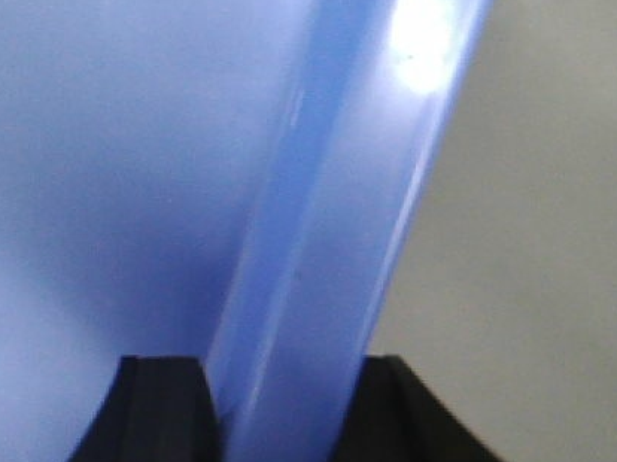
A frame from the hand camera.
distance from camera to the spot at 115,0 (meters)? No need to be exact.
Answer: 0.14 m
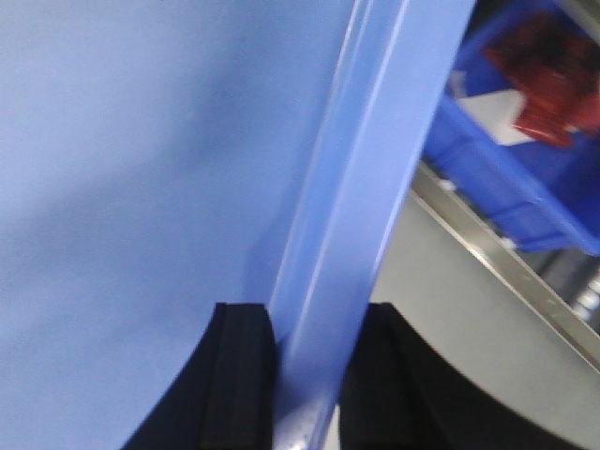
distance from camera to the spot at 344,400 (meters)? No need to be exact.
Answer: 0.10 m
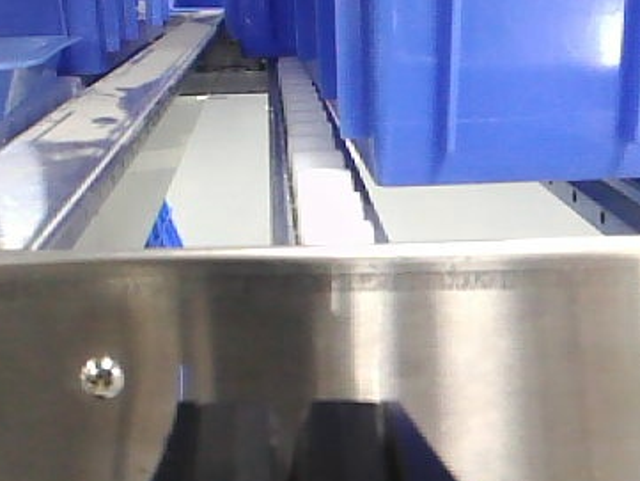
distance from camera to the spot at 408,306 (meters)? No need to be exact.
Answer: 0.19 m
